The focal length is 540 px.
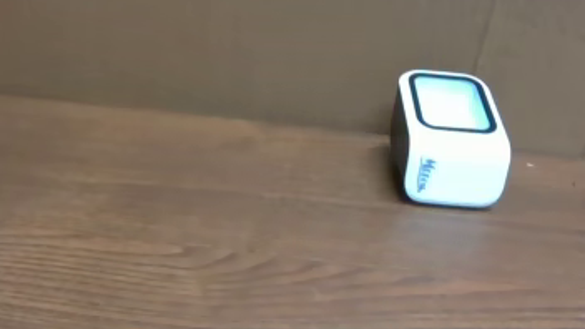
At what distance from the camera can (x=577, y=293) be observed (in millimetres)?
403

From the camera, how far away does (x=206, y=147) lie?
0.553 meters

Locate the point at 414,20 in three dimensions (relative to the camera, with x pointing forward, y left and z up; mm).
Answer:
(580, -126, 149)

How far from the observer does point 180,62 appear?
623mm

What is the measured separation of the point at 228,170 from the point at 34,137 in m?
0.203

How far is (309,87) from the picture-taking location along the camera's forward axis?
24.49 inches

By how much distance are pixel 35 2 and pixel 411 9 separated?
0.416 meters

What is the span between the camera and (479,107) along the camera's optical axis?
51.3 cm

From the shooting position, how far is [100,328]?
31.7cm

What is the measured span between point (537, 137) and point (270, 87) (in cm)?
30.7

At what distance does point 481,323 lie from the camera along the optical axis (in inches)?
14.19

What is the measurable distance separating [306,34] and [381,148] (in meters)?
0.148

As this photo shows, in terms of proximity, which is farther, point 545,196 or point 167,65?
point 167,65

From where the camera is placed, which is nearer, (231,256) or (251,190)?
(231,256)

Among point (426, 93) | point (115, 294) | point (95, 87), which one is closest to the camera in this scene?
point (115, 294)

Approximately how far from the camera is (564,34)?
575 millimetres

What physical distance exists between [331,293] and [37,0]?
1.577 feet

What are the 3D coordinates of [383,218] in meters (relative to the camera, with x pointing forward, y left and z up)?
(0.466, -0.077, -0.047)

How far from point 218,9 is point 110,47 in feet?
0.451

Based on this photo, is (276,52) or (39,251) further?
(276,52)

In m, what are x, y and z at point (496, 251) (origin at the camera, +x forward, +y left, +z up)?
(0.438, -0.162, -0.070)

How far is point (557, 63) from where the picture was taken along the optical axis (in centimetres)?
58.9

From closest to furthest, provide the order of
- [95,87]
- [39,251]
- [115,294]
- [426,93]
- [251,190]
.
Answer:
[115,294], [39,251], [251,190], [426,93], [95,87]
